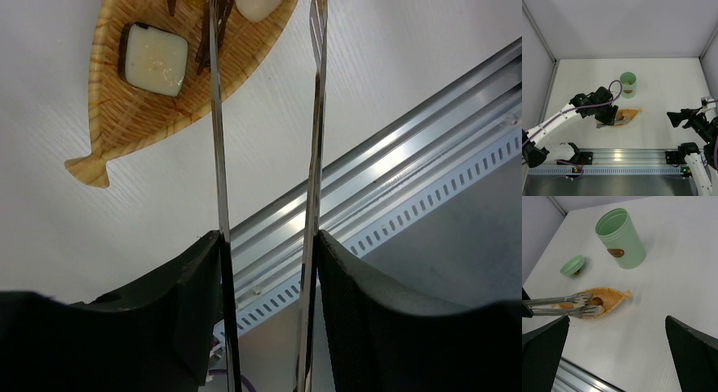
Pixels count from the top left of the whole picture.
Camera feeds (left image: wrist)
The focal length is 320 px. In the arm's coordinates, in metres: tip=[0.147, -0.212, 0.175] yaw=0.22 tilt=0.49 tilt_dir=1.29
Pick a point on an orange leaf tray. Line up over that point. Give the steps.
Orange leaf tray: at (122, 114)
Going straight down, the gripper lands at: (224, 143)
Gap right in the picture: about -0.078 m
Gap up in the picture: about 0.036 m
Picture right, in the arm's axes = (cos(yaw), sin(yaw)) = (cos(0.22), sin(0.22)) = (0.976, 0.218)
Picture up, in the arm's axes = (-sin(yaw), cos(yaw)) = (-0.218, 0.976)
Move = gap right * picture right + gap up * picture up = -0.078 * (0.976, 0.218) + 0.036 * (-0.218, 0.976) = (-0.084, 0.018) m
New position = tip + move = (0.147, -0.212) + (-0.084, 0.018) = (0.063, -0.194) m
Length of the move = sqrt((-0.084)^2 + 0.018^2) = 0.086 m
Already lined up (within 0.02 m)? 0.086 >= 0.02, so no
